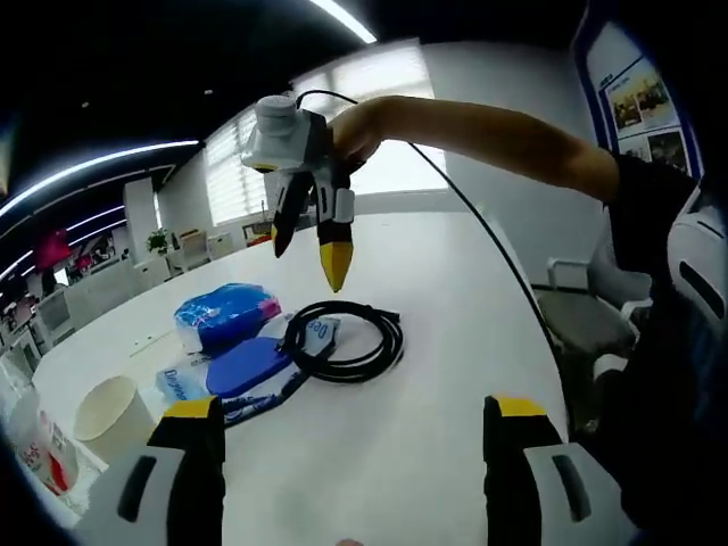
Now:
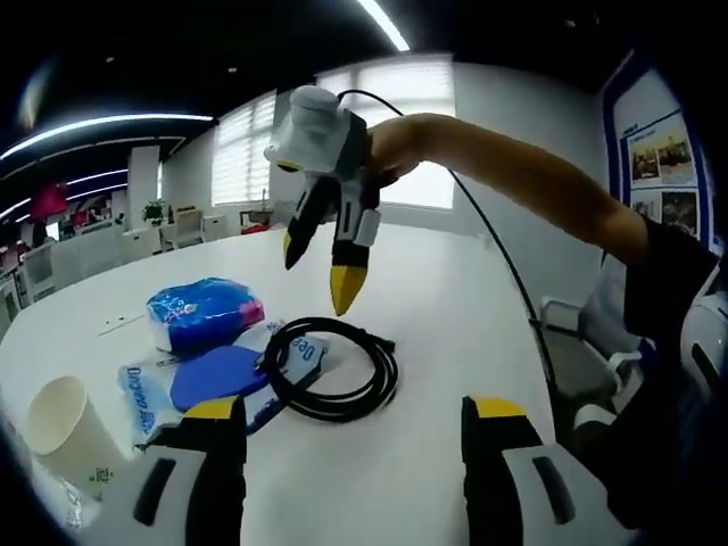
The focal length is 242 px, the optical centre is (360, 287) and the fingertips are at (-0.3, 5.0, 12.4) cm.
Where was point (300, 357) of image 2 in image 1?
[316, 336]
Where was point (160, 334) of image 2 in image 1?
[191, 339]
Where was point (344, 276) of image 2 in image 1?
[332, 253]
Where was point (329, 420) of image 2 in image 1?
[348, 382]
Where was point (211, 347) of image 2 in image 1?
[237, 342]
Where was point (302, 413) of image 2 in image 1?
[324, 380]
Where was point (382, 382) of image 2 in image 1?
[391, 345]
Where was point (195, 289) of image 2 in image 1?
[216, 295]
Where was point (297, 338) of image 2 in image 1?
[311, 321]
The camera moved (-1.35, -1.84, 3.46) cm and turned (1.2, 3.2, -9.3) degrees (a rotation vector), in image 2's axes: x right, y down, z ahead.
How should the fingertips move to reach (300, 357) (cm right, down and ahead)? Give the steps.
In image 1: (316, 336)
Lens distortion: too large to triangulate
Depth ≈ 22.9 cm
Right of the camera ≈ -5.9 cm
Down from the camera ≈ 6.9 cm
From the fingertips = (right, down, depth) - fingertips = (-5.9, 6.9, 22.9) - (-0.3, 5.0, 12.4) = (-5.6, 1.9, 10.5) cm
If I closed now, would that point be between the fingertips? no
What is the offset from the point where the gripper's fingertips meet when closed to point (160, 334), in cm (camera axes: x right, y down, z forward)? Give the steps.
In image 1: (191, 339)
Lens distortion: too large to triangulate
Depth ≈ 18.9 cm
Right of the camera ≈ -21.3 cm
Down from the camera ≈ 5.0 cm
From the fingertips = (right, down, depth) - fingertips = (-21.3, 5.0, 18.9) - (-0.3, 5.0, 12.4) = (-21.0, 0.0, 6.5) cm
If I closed now, would that point be between the fingertips? no
